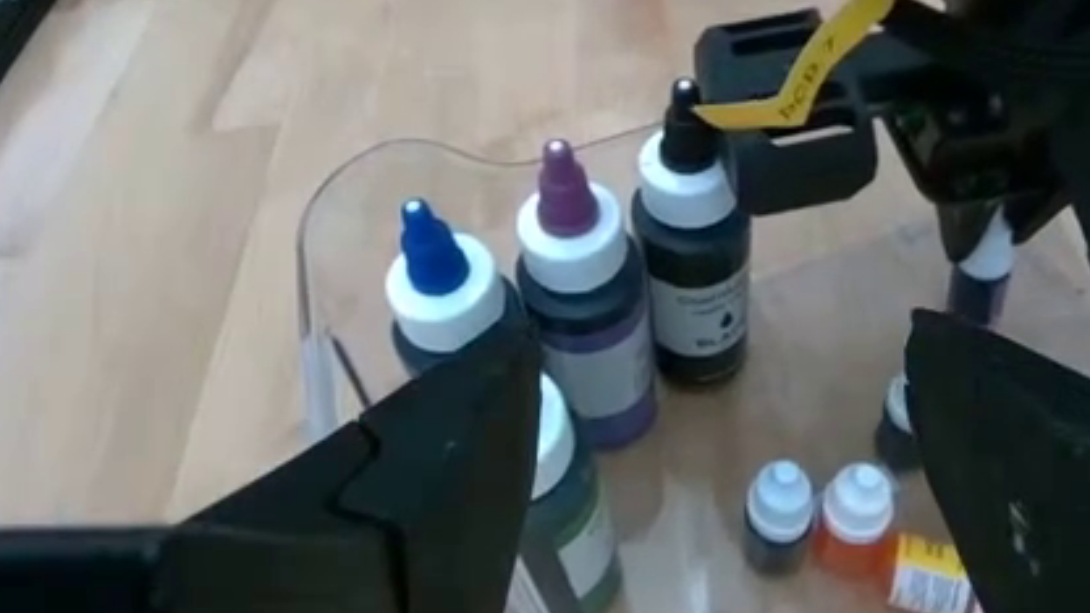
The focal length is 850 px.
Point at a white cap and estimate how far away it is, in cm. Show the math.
Location: (779, 493)
Edges: (748, 501), (813, 501)
Apparent size = 813 - 748 = 65 px
Physical size ≈ 1.8 cm
Distance from the camera = focal length * physical size / apparent size = 850 * 1.8 / 65 = 23.5 cm
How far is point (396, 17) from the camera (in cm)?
44.8
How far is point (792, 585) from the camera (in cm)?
24.4
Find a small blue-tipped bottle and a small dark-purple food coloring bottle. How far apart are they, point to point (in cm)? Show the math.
Small blue-tipped bottle: at (454, 299), depth ≈ 19.8 cm
Small dark-purple food coloring bottle: at (582, 286), depth ≈ 21.3 cm
Offset across the image ≈ 2.9 cm
Depth offset = 21.3 - 19.8 = 1.5 cm
Distance = sqrt(offset across the image^2 + depth offset^2) = sqrt(2.9^2 + 1.5^2) = 3.3 cm
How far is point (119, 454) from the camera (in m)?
0.287
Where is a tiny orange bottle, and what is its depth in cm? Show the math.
Location: (855, 517)
Edges: (821, 520), (892, 520)
Apparent size = 892 - 821 = 71 px
Physical size ≈ 1.9 cm
Distance from the camera = focal length * physical size / apparent size = 850 * 1.9 / 71 = 22.7 cm
